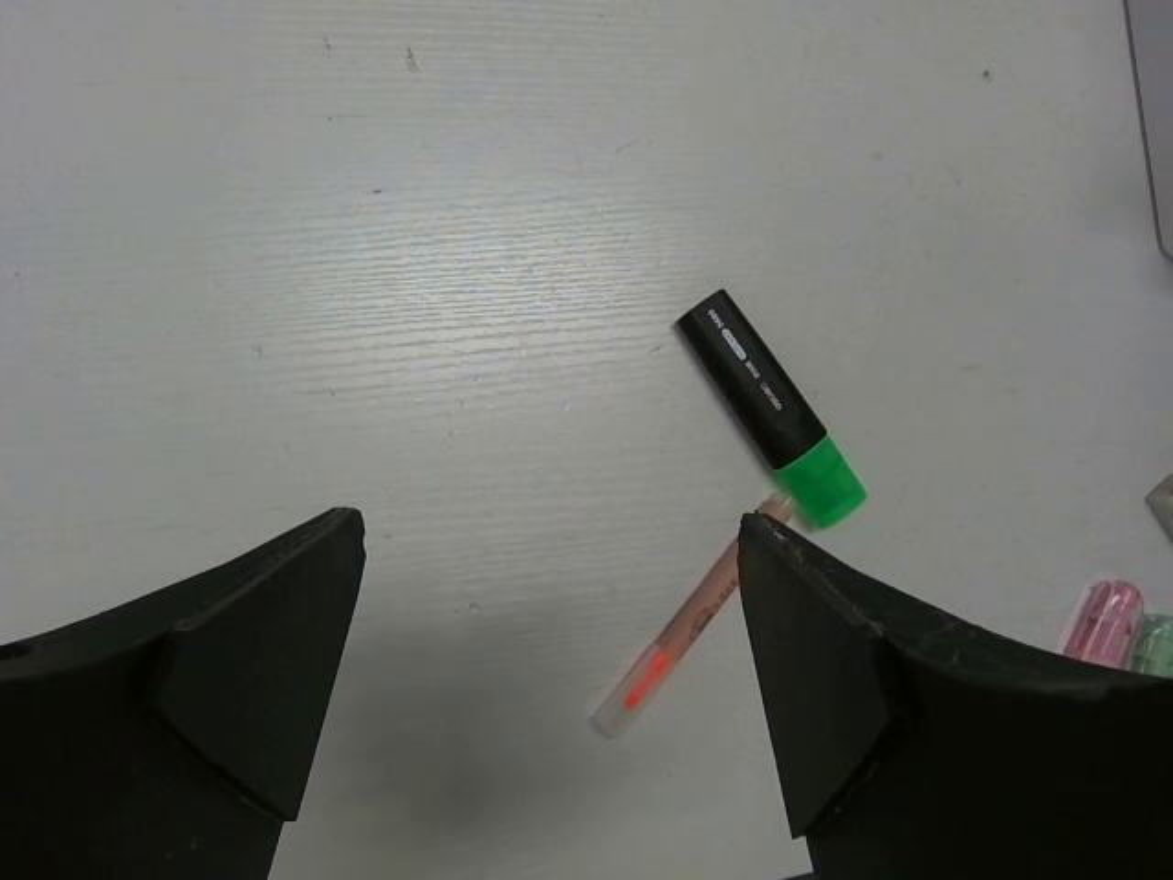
> Next: overall length of the highlighter at pixel 796,448. Give it in meters. Digits only.
0.104
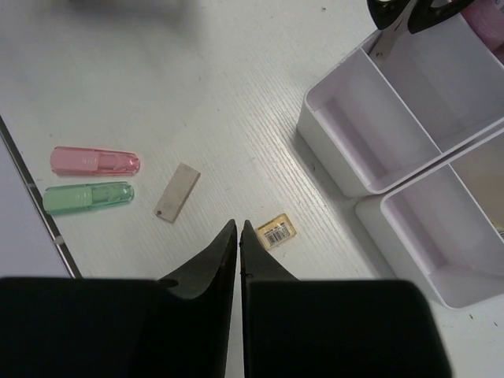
> Next: overall length of the pink eraser at pixel 68,161. Give it in meters. Digits only.
0.085
